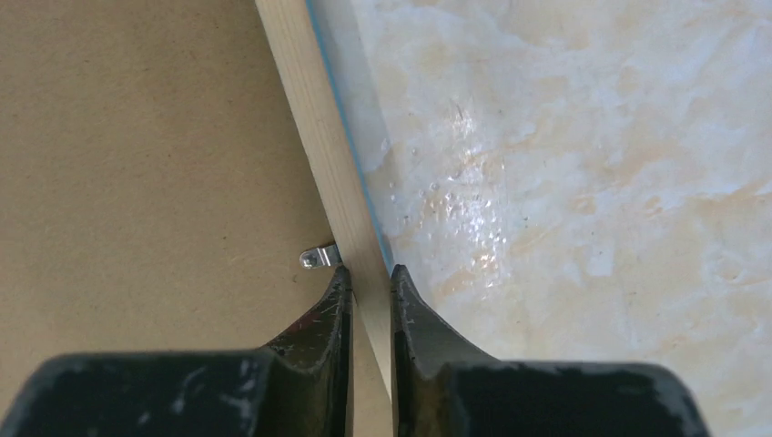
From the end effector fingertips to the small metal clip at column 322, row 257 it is 2.5 centimeters.
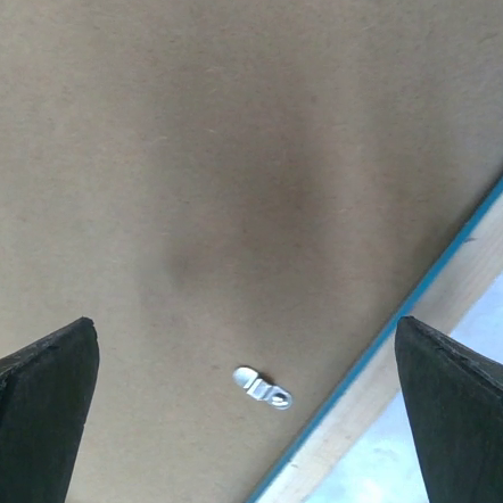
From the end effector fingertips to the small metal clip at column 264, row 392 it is 5.3 centimeters.
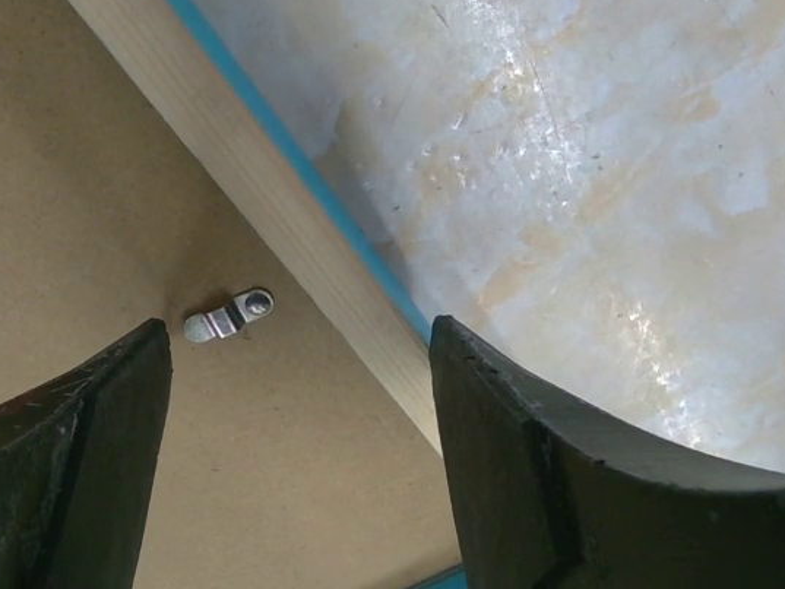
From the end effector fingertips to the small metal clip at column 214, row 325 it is 2.2 centimeters.
